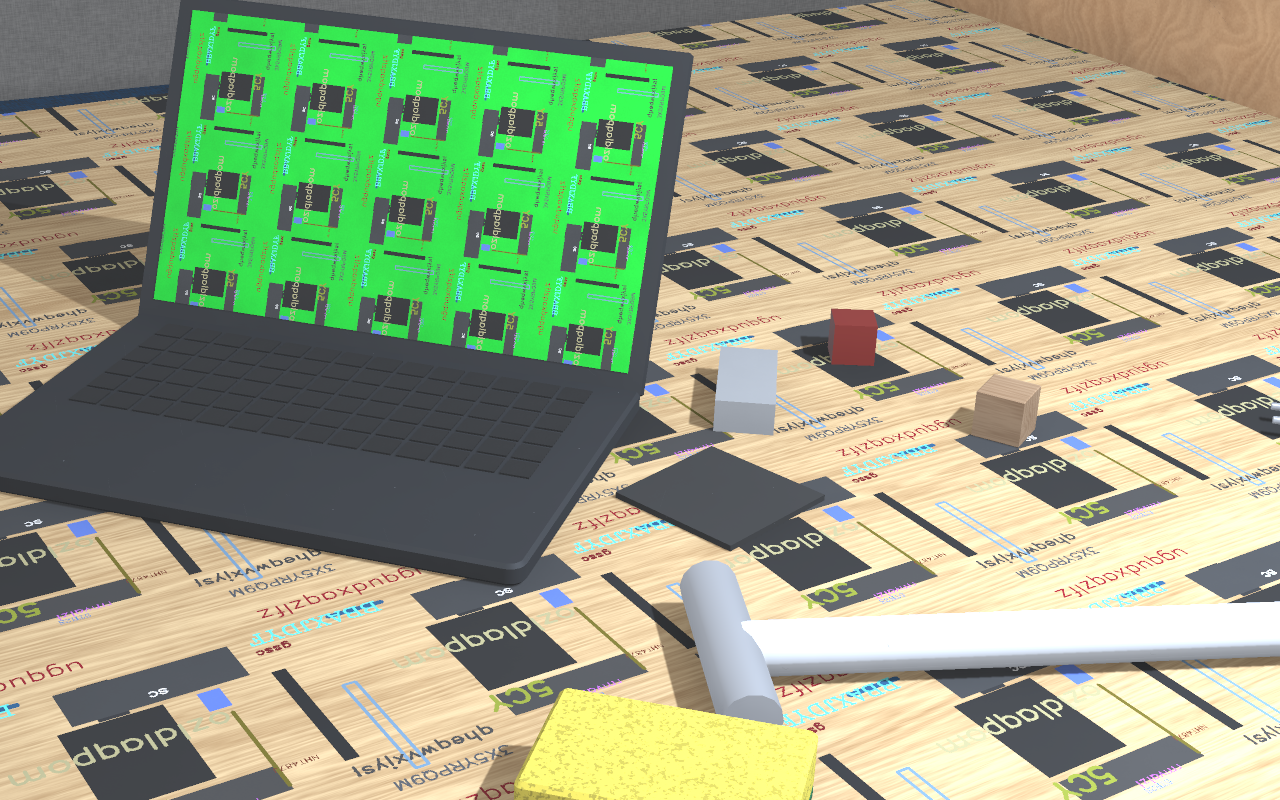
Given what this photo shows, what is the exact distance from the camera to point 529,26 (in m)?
4.31

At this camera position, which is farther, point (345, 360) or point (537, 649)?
point (345, 360)

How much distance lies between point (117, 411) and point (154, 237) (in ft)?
0.52

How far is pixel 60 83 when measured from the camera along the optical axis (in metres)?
3.85

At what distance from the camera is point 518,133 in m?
1.10

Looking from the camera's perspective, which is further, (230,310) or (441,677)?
(230,310)

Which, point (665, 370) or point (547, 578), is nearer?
point (547, 578)

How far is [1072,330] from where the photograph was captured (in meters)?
1.23

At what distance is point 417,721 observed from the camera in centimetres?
81.4

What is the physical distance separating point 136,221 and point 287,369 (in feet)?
0.98

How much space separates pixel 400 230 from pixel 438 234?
0.02 m

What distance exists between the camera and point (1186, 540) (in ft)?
3.23

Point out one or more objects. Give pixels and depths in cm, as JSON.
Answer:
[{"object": "cube", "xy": [1006, 410], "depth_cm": 106.8}, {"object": "block", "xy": [746, 391], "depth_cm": 108.0}]

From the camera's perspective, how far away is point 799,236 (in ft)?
4.47

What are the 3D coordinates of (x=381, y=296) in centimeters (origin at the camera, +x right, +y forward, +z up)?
(-15.0, 112.4, 6.0)

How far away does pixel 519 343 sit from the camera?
3.625 feet

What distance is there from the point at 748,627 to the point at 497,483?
0.19 meters

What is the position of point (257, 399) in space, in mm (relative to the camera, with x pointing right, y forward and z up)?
(-210, 1060, 0)
